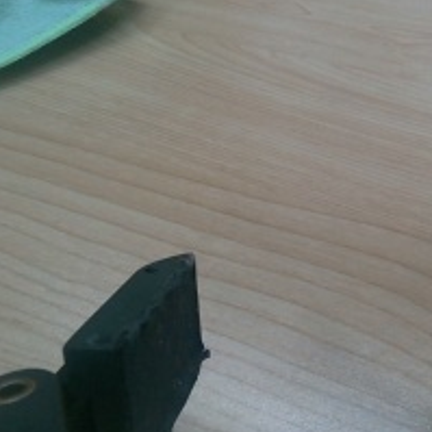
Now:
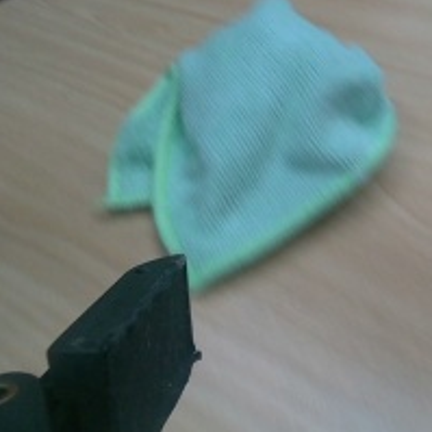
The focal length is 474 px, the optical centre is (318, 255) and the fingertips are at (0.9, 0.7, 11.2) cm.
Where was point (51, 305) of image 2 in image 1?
out of view
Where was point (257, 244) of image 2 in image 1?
[10, 54]
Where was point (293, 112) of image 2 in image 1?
out of view
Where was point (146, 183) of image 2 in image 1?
out of view
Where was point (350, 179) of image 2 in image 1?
[95, 4]
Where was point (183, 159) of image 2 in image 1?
out of view
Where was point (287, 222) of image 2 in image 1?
[39, 38]
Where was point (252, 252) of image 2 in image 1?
[5, 62]
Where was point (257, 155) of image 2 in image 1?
out of view
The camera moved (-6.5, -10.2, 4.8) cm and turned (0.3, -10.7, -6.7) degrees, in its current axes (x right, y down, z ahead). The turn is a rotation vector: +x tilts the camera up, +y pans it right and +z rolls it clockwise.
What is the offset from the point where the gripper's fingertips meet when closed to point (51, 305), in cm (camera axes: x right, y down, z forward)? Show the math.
Match in image 1: out of view, so can't triangulate
Estimated depth ~ 19.2 cm
Right of the camera = (x - centre x) * depth / focal length = (51 - 318) * 19.2 / 474 = -10.8 cm
Down from the camera = (y - centre y) * depth / focal length = (305 - 255) * 19.2 / 474 = 2.0 cm
Offset = (right, down, depth) - fingertips = (-10.8, 2.0, 19.2) - (0.9, 0.7, 11.2) = (-11.7, 1.3, 8.0) cm
Between the fingers? no
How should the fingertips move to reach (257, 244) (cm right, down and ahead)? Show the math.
Match in image 1: (10, 54)
Lens distortion: small
With the camera's turn undone = (10, 54) rotated by (-0.3, 10.7, 6.7) degrees = (146, 48)
Disparity in y = 48 - 244 = -196 px
Pixels from centre = 48 - 255 = -207 px
Depth = (focal length * move down - pixels from centre * move ahead) / disparity = (474 * (-10.2) - (-207) * 4.8) / (-196) = (-4834.8 - (-993.6)) / (-196) = -3841.2 / (-196) = 19.6 cm
Right of the camera = (x - centre x) * depth / focal length = (257 - 318) * 19.6 / 474 = -2.5 cm
Down from the camera = (y - centre y) * depth / focal length = (244 - 255) * 19.6 / 474 = -0.5 cm
Offset = (right, down, depth) - fingertips = (-2.5, -0.5, 19.6) - (0.9, 0.7, 11.2) = (-3.4, -1.2, 8.4) cm
Between the fingers? no
